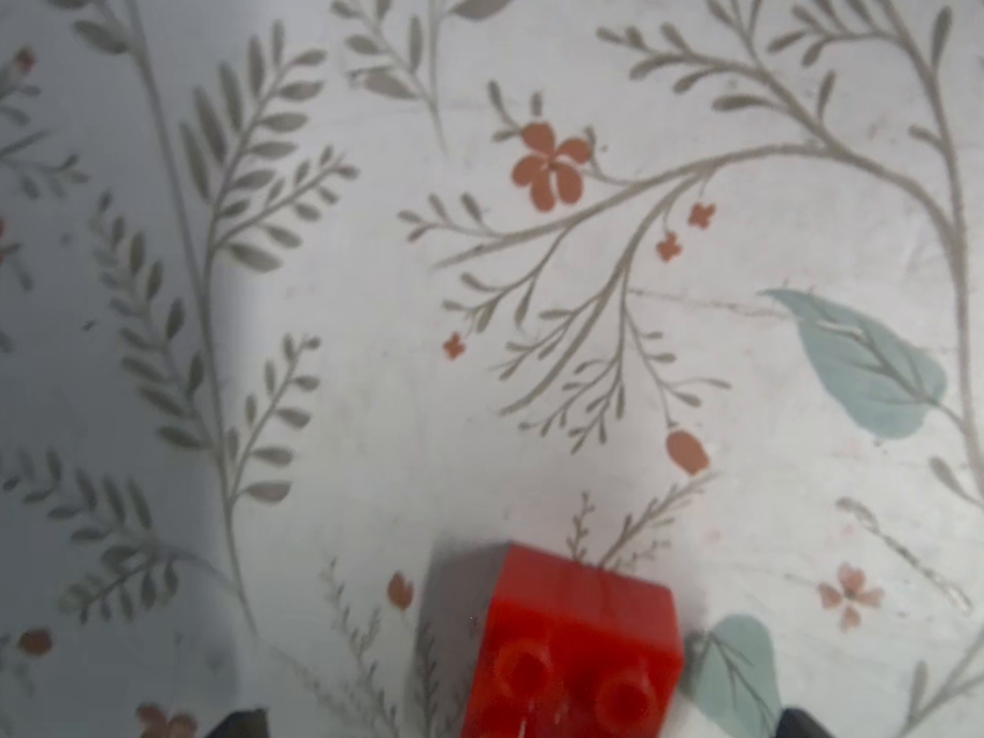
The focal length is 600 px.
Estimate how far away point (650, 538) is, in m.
0.109
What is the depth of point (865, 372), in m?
0.097
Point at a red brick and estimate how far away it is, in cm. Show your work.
Pixel: (570, 691)
Opposite edges: (475, 667), (664, 721)
Size in pixels = sqrt((664 - 475)^2 + (721 - 667)^2) = 197 px
Actual size ≈ 3.1 cm
Depth = focal length * actual size / size in pixels = 600 * 3.1 / 197 = 9.4 cm
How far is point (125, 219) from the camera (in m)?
0.111
